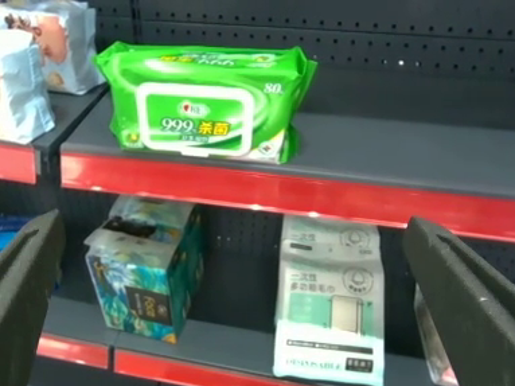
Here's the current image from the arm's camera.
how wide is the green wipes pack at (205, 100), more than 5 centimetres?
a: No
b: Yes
b

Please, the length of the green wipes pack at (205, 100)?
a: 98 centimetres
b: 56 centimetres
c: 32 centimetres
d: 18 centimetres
d

